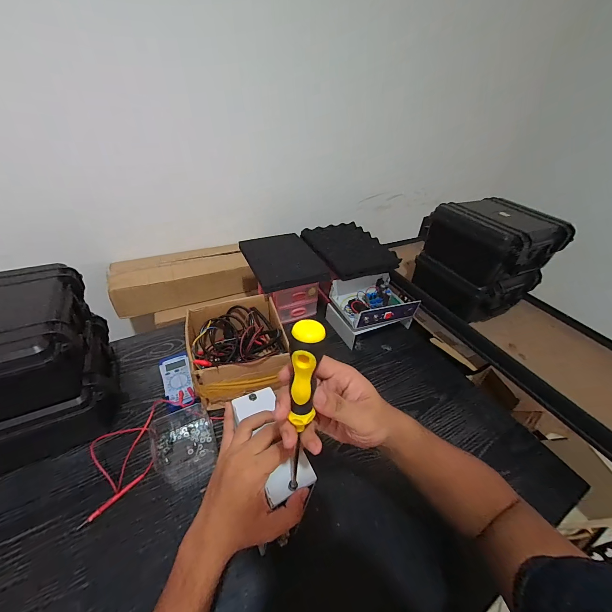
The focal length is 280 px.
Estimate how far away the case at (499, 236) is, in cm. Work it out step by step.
Edge pixels: (429, 216), (550, 259)
Real span ~ 33.5 cm
Span in pixels = sqrt((550 - 429)**2 + (259 - 216)**2) = 128 px
Distance = focal length * real span / span in pixels = 280 * 33.5 / 128 = 73.3 cm
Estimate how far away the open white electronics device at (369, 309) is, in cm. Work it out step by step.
Edge pixels: (326, 309), (418, 308)
Real span ~ 26.6 cm
Span in pixels = sqrt((418 - 326)**2 + (309 - 308)**2) = 92 px
Distance = focal length * real span / span in pixels = 280 * 26.6 / 92 = 81.0 cm
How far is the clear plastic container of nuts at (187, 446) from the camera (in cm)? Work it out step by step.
Edge pixels: (170, 413), (195, 484)
Real span ~ 14.4 cm
Span in pixels = sqrt((195 - 170)**2 + (484 - 413)**2) = 75 px
Distance = focal length * real span / span in pixels = 280 * 14.4 / 75 = 53.8 cm
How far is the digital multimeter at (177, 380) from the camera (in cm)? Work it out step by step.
Edge pixels: (172, 356), (182, 407)
Real span ~ 11.5 cm
Span in pixels = sqrt((182 - 172)**2 + (407 - 356)**2) = 52 px
Distance = focal length * real span / span in pixels = 280 * 11.5 / 52 = 61.9 cm
